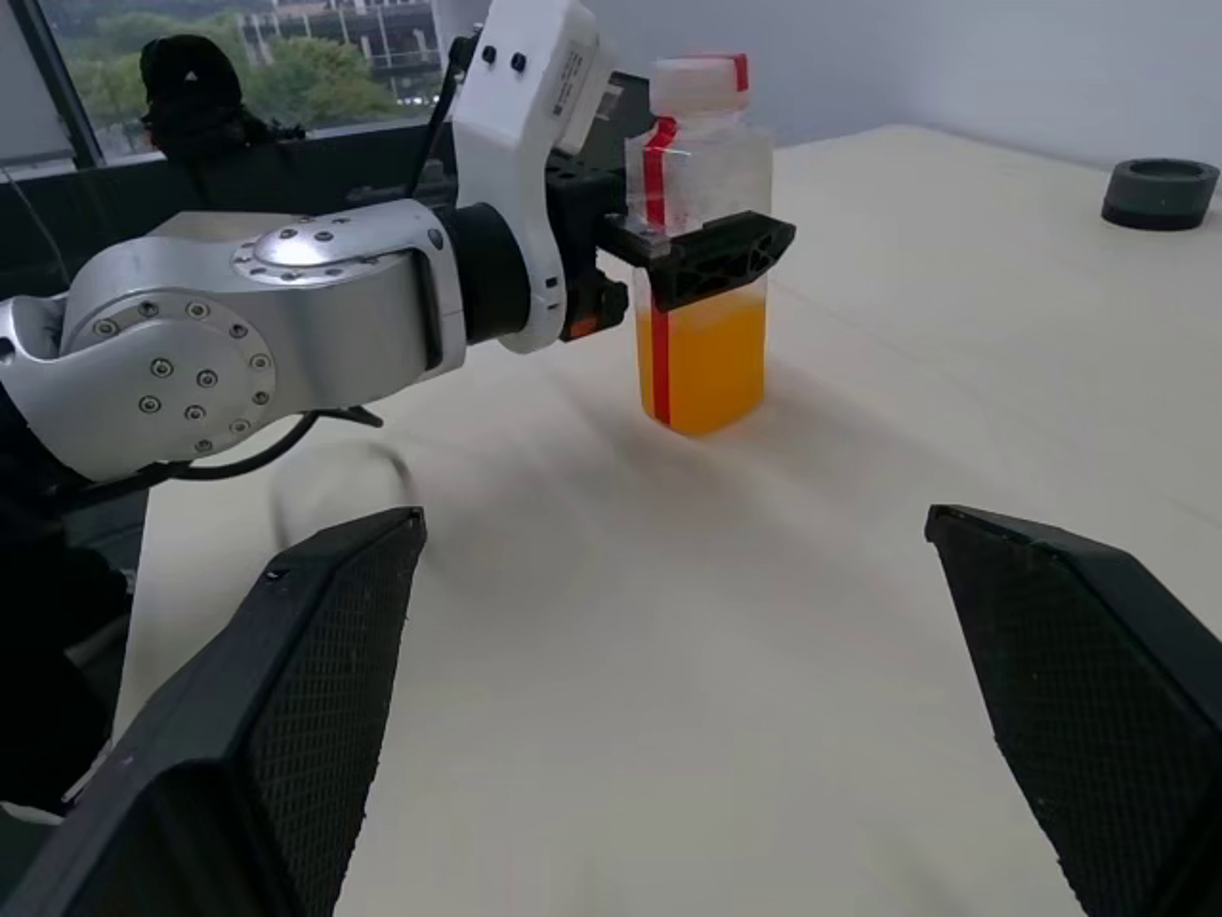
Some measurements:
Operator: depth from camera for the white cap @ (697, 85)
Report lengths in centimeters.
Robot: 28.4
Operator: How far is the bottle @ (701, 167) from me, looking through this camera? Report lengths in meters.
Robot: 0.288
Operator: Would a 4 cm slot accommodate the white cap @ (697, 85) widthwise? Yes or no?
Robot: Yes
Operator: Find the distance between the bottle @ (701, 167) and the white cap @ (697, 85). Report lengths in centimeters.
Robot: 3.0
